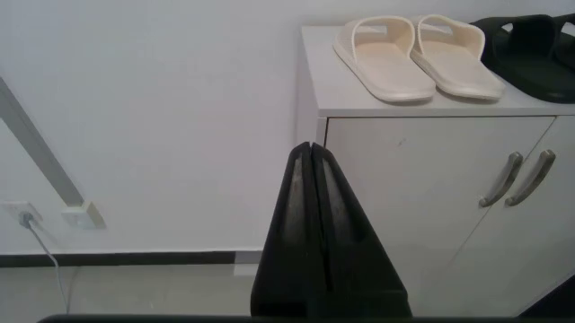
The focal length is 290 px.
Question: What is the depth value of the point at [290, 128]? (Unit: mm) Tell me briefly.
Answer: I'd estimate 545 mm.

Question: The point at [46, 297] and the point at [48, 161]: which one is nearer to the camera? Tell me briefly.
Answer: Looks like the point at [48, 161].

Question: Compared with the point at [240, 283], is the point at [228, 194] closer to the camera?
Answer: Yes.

Question: What distance separates the point at [349, 124] from the camera? (Unit: mm) Tell me briefly.
Answer: About 255 mm.

Question: camera to the point at [469, 145] distance pls
(Unit: mm) Tell me briefly.
Answer: Its depth is about 284 mm.

